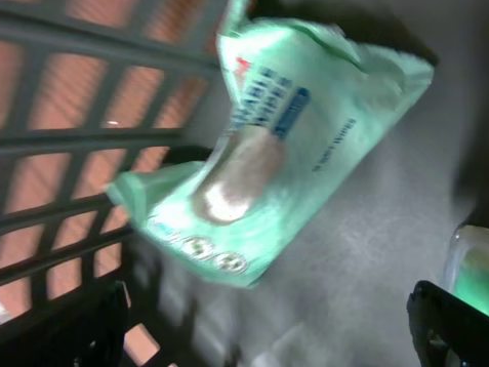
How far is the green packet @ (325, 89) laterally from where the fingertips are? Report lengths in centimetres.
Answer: right: 2.0 centimetres
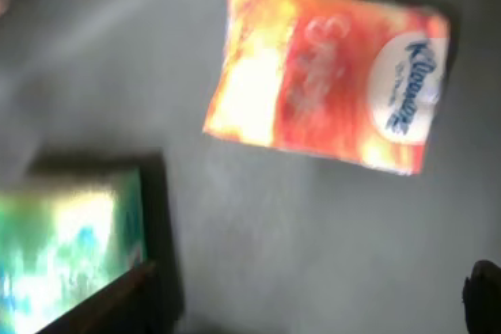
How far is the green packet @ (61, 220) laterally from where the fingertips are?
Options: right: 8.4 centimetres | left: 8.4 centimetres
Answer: left: 8.4 centimetres
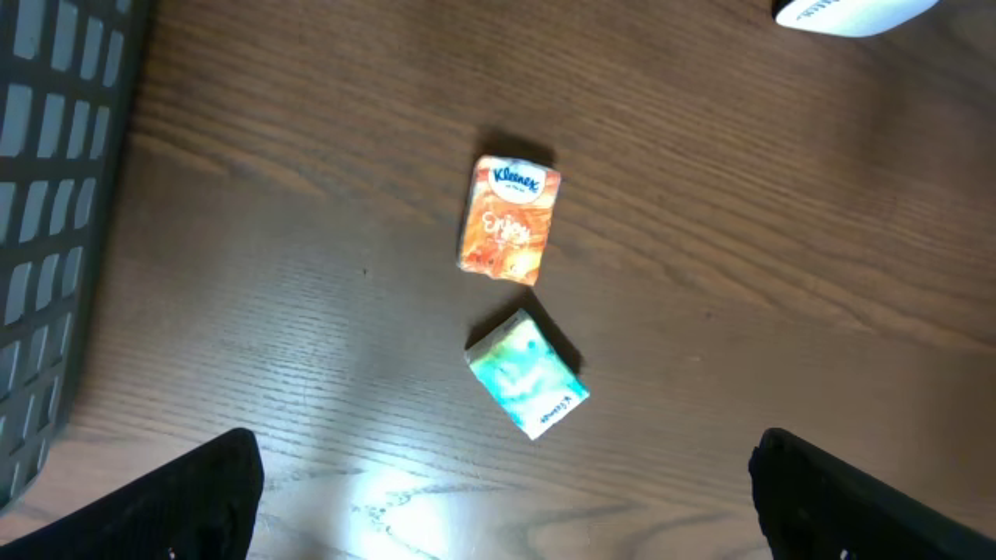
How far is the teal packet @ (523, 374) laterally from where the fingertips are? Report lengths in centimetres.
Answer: right: 1.4 centimetres
